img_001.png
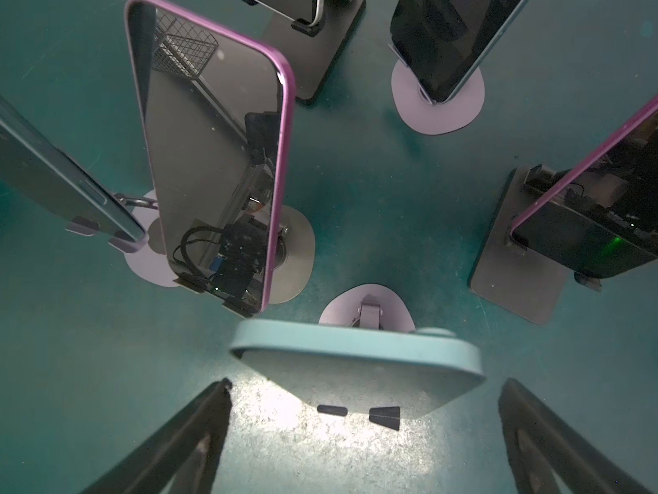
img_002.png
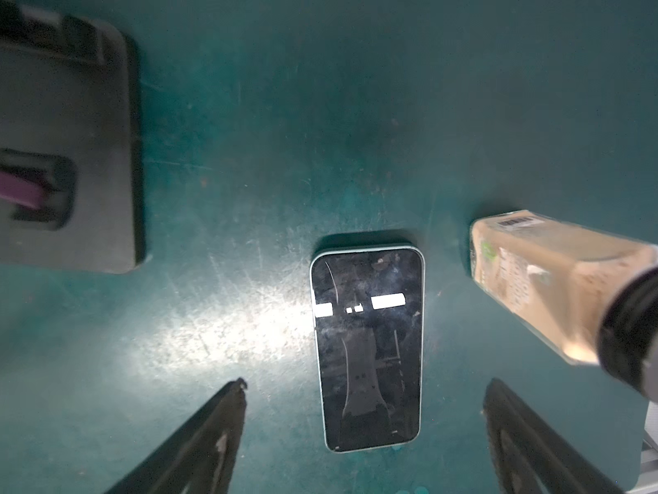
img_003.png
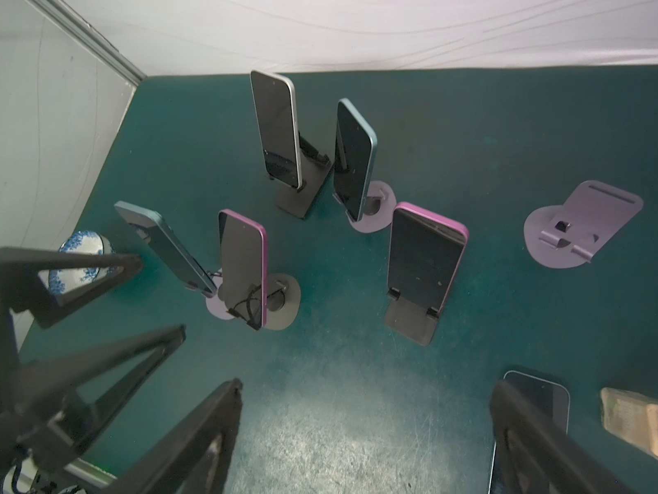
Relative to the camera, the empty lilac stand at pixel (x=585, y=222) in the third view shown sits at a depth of 27 cm.
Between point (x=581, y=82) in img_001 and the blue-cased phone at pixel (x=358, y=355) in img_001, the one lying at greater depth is point (x=581, y=82) in img_001.
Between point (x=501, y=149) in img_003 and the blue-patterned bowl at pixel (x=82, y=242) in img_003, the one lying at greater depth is the blue-patterned bowl at pixel (x=82, y=242) in img_003.
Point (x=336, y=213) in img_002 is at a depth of 17 cm.
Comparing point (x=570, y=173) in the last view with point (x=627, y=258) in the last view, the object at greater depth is point (x=570, y=173) in the last view.
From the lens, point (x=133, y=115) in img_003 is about 73 cm away.
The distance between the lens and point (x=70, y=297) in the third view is 26 cm.
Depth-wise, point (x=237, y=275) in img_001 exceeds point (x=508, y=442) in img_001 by 9 cm.
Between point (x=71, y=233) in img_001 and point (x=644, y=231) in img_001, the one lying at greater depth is point (x=71, y=233) in img_001.
